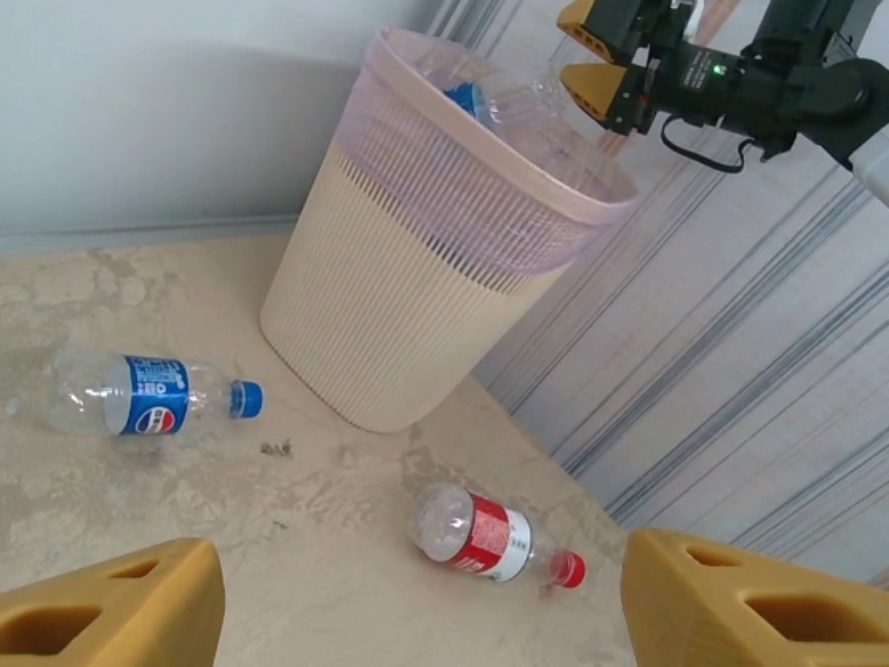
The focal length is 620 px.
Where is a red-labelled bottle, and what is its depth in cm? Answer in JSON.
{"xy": [481, 533], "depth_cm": 48.9}
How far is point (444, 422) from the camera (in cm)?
68.2
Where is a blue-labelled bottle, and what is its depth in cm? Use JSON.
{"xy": [133, 396], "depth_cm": 42.7}
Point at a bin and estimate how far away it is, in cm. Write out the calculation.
Location: (388, 307)
Endpoints: (332, 137), (518, 320)
Apparent span = sqrt((518 - 332)^2 + (320 - 137)^2) = 261 px
Real span: about 21.9 cm
Distance = focal length * real span / apparent span = 620 * 21.9 / 261 = 52.0 cm
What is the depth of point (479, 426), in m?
0.710
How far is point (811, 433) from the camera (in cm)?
64.8
